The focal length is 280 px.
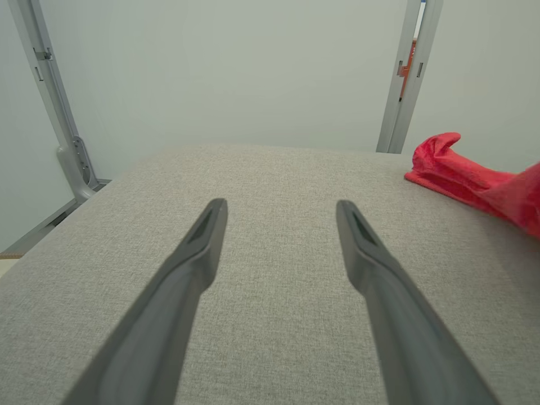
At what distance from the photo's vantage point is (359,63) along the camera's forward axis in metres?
0.69

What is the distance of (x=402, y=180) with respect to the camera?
390 millimetres

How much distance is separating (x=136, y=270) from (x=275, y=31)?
662 mm

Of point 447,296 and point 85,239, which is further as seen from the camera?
point 85,239

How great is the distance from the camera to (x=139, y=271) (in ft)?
0.86

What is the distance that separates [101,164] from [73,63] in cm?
33.8

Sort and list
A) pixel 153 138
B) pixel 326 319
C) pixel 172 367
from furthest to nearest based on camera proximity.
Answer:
pixel 153 138 → pixel 326 319 → pixel 172 367

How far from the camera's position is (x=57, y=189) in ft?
2.72

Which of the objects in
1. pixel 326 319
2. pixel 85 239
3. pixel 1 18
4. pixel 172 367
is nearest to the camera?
pixel 172 367

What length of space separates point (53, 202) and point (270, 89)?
2.416 feet

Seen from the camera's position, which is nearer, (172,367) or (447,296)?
(172,367)

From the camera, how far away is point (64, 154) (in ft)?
2.68

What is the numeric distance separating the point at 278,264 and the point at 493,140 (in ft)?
2.66

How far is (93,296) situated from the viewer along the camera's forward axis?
24.0 centimetres

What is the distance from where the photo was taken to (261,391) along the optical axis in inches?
7.32

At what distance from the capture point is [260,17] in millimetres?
658

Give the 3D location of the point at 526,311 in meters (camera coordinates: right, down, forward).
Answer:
(0.216, 0.093, 0.221)

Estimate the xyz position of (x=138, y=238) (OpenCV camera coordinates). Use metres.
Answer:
(-0.143, 0.039, 0.298)

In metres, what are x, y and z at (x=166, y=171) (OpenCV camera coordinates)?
(-0.166, -0.051, 0.437)

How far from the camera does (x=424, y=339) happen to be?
0.06 meters

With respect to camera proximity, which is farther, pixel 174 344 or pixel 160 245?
pixel 160 245

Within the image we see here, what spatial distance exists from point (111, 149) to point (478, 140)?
1153 mm

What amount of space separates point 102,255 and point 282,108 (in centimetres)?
62.8
